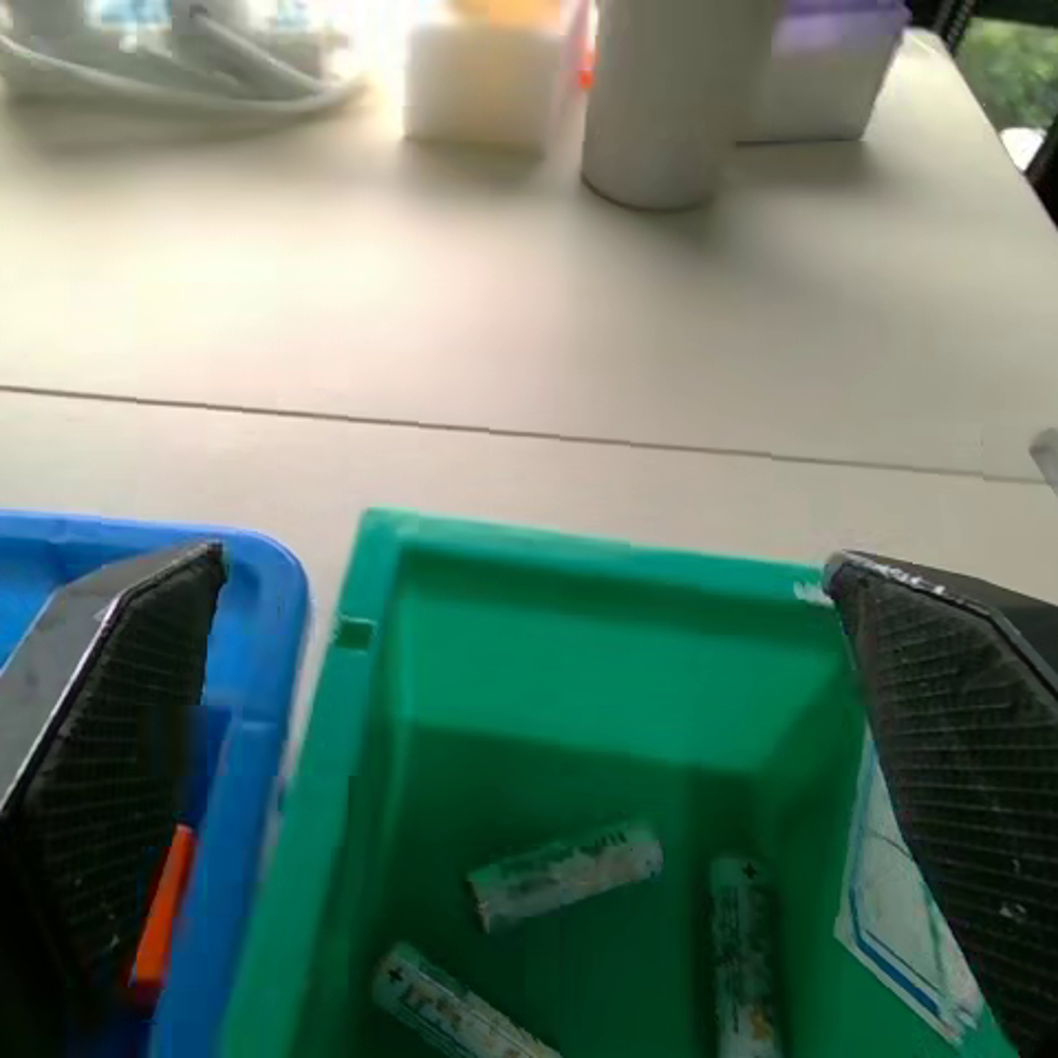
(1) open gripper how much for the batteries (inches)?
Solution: 0.6 inches
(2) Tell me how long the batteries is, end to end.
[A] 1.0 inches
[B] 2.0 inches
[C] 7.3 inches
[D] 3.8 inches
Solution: B
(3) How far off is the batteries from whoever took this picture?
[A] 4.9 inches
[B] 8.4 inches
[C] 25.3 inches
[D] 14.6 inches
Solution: B
